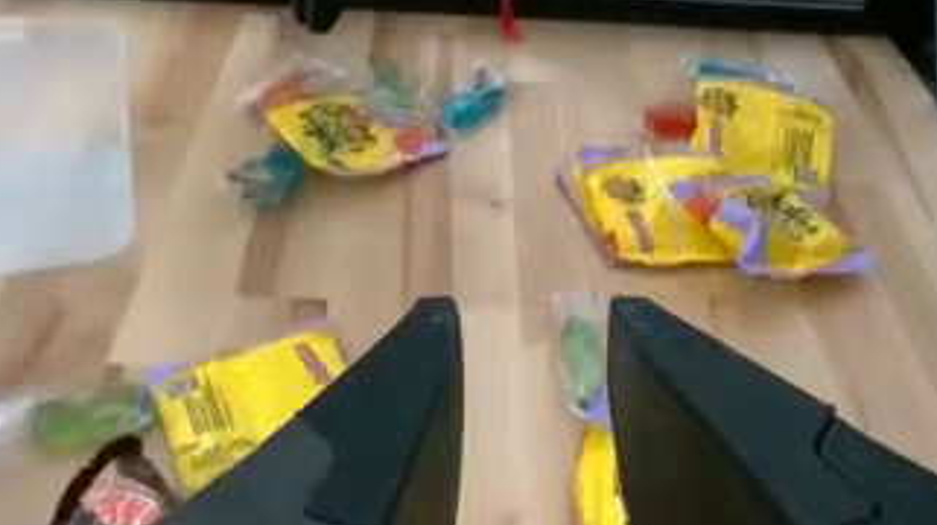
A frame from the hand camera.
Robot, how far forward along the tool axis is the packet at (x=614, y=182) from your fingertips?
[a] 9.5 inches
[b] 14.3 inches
b
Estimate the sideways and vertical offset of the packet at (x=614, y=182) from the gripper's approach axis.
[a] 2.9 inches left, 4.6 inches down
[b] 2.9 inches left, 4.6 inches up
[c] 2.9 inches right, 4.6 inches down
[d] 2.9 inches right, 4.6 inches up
c
